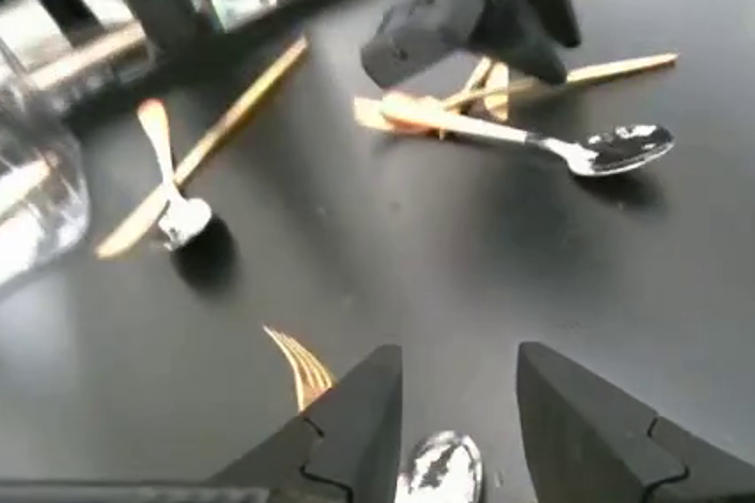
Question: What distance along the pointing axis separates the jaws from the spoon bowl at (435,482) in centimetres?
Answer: 7.8 centimetres.

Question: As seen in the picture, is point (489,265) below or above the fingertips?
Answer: Above.

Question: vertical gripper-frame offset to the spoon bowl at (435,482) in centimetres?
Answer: Down: 9.5 centimetres.

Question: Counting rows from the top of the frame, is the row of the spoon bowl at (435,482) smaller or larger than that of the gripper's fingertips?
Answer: Larger.

